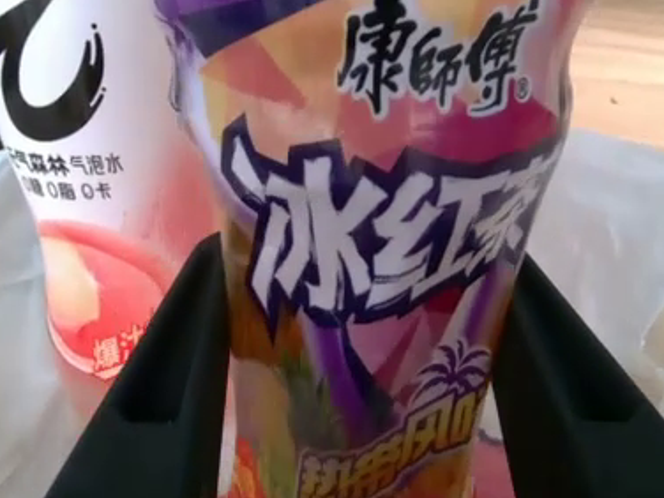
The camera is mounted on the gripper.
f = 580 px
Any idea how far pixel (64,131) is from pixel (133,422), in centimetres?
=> 7.0 centimetres
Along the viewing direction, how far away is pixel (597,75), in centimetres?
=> 38.3 centimetres
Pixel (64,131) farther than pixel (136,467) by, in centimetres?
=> 5.0 centimetres
